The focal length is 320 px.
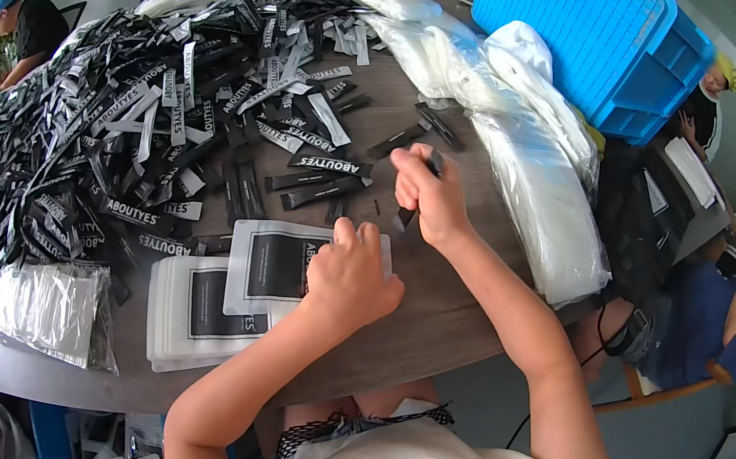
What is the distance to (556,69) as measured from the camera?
56.4 centimetres

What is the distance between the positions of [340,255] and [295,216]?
0.115 metres

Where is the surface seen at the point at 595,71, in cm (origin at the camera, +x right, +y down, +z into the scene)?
(45.7, -32.7, 45.5)

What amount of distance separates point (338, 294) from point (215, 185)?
254 mm

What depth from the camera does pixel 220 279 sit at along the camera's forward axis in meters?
0.341

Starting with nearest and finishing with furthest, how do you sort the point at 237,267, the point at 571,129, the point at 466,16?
1. the point at 237,267
2. the point at 571,129
3. the point at 466,16

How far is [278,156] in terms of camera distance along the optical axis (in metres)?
0.447

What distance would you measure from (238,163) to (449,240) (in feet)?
1.046

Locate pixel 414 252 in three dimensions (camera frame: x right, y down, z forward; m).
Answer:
(0.058, 0.029, 0.395)

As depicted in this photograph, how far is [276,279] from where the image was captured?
0.343 metres

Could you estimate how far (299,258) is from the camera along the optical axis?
0.362 meters

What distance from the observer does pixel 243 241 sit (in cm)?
36.2

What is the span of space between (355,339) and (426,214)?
0.155m

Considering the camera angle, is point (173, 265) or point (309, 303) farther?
point (173, 265)

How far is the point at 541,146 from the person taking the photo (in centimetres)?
39.9

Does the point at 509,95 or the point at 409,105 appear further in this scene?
the point at 409,105

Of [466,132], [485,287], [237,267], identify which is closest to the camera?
[485,287]

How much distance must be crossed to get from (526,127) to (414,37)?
13.43 inches

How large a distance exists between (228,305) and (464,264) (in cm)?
26.1

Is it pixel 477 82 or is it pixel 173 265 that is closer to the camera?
pixel 173 265

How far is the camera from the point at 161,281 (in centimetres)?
32.2

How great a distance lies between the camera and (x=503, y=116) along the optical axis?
40.5 cm

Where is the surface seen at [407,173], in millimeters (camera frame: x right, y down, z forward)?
(37, -54, 295)
